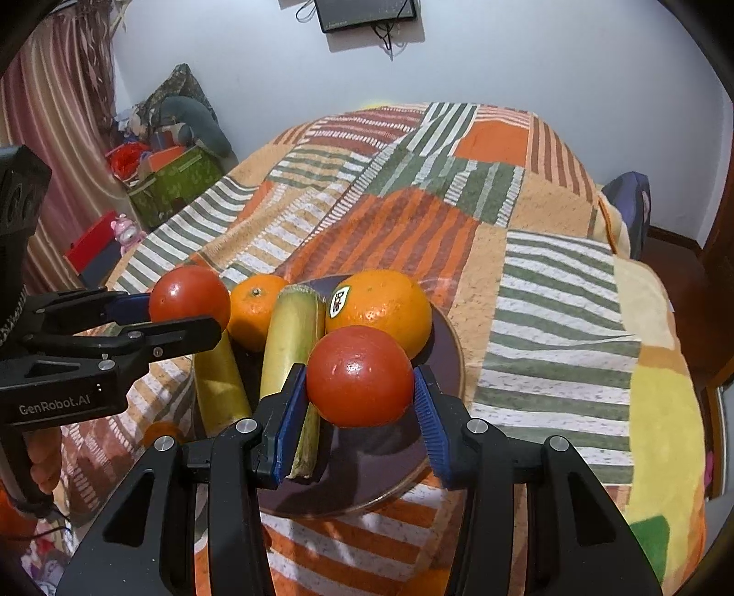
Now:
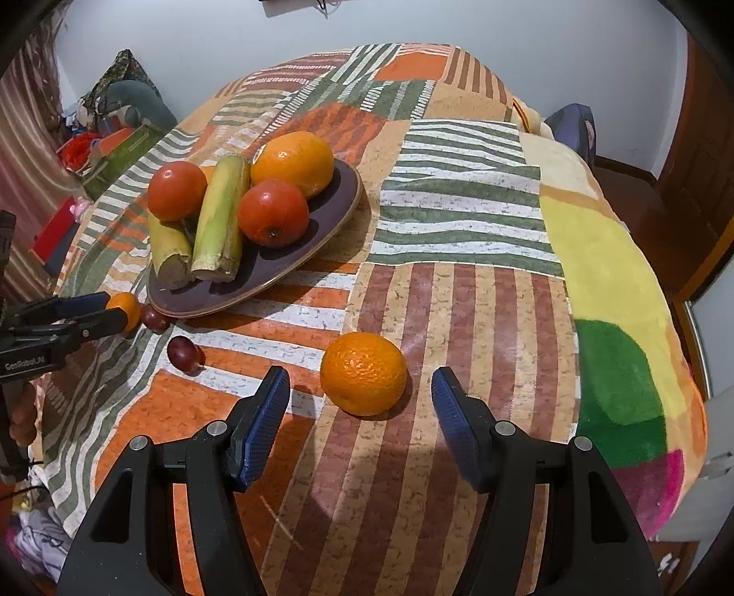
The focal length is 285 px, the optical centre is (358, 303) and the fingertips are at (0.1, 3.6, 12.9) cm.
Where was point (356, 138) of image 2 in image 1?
[444, 253]
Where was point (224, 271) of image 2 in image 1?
[302, 477]
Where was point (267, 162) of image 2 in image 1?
[352, 319]
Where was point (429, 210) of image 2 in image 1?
[527, 395]
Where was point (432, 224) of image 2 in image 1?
[526, 414]
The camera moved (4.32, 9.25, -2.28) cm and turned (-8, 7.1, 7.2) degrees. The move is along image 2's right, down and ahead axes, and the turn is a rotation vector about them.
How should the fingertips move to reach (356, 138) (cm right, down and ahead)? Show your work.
Match in image 1: (444, 253)
Lens distortion: too large to triangulate
Depth by eye ~ 27.6 cm
Right of the camera ~ -0.3 cm
Down from the camera ~ -18.3 cm
Offset = (right, down, depth) - fingertips = (-0.3, -18.3, 27.6) - (0.1, 3.6, 12.9) = (-0.4, -21.9, 14.7) cm
Between the fingers? no
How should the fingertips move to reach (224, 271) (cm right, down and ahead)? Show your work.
Match in image 1: (302, 477)
Lens distortion: too large to triangulate
Depth by eye ~ 15.4 cm
Right of the camera ~ -8.0 cm
Down from the camera ~ -1.9 cm
Offset = (right, down, depth) - fingertips = (-8.0, -1.9, 15.4) - (0.1, 3.6, 12.9) = (-8.1, -5.5, 2.5) cm
Between the fingers? no
